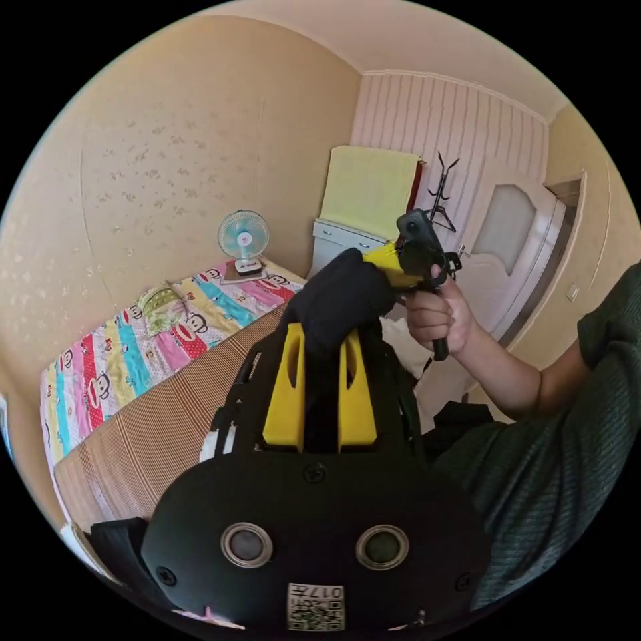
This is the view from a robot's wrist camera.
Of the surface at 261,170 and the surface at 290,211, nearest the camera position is the surface at 261,170.
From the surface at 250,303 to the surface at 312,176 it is 1568 millimeters.
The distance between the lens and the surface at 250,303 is 1090 millimeters.
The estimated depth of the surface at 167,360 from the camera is 708 millimeters.
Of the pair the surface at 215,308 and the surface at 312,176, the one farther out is the surface at 312,176.
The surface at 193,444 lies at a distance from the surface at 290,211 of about 1981 millimeters.
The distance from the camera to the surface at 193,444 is 496 millimeters.
